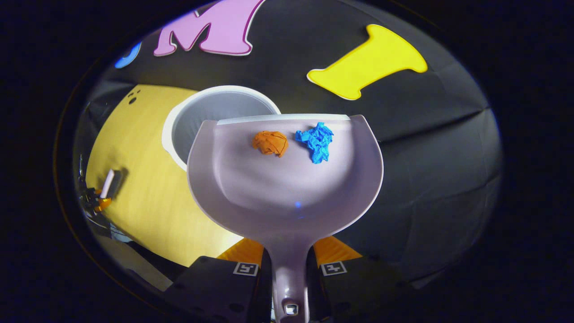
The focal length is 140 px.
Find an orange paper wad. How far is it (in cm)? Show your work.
Pixel: (270, 142)
Opposite edges: (253, 140), (288, 145)
Span in pixels = √((288 - 253)² + (145 - 140)²) = 35 px
Physical span ≈ 4.2 cm
Depth = focal length × physical span / span in pixels = 140 × 4.2 / 35 = 16.8 cm
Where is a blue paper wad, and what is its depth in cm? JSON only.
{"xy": [316, 141], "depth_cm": 15.7}
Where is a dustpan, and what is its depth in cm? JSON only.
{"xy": [287, 188], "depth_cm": 16.1}
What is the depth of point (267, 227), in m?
0.125
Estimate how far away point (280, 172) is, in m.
0.164
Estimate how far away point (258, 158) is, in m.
0.167
